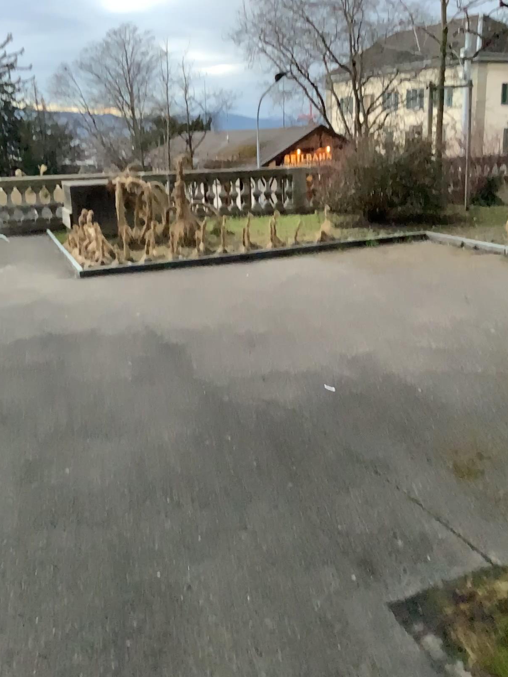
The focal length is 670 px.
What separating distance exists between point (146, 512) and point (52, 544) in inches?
15.3

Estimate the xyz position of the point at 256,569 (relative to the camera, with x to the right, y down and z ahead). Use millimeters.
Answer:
(11, 827, 2438)

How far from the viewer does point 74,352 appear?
16.5 ft

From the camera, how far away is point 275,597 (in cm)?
229

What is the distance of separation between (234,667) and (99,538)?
873mm

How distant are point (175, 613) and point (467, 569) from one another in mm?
1031

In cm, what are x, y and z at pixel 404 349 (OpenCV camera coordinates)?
(110, 8, 487)

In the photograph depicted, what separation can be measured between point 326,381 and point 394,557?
1.89 metres

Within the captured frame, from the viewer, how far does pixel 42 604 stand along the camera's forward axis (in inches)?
90.2

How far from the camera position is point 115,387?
169 inches

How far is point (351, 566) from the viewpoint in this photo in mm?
2442

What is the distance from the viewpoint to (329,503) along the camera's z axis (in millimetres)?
2848

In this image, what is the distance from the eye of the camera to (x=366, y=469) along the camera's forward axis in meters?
3.13

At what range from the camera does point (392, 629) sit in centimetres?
213

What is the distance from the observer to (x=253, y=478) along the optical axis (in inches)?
121

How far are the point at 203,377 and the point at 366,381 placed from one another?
1069 mm

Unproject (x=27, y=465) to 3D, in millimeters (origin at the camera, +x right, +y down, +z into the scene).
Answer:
(-1088, 611, 3275)
